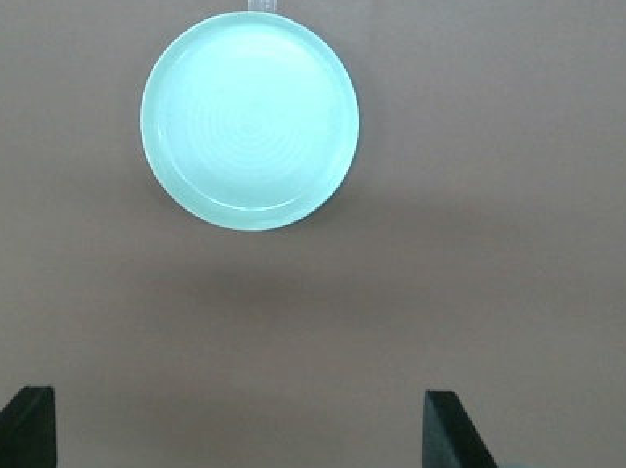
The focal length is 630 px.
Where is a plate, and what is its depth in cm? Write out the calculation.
Pixel: (248, 116)
Opposite edges: (172, 43), (328, 199)
Size in the image = √((328 - 172)² + (199 - 43)²) = 221 px
Physical size ≈ 18.7 cm
Depth = focal length × physical size / size in the image = 630 × 18.7 / 221 = 53.3 cm
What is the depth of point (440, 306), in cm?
55.8
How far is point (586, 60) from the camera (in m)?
0.519
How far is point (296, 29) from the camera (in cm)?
52.2
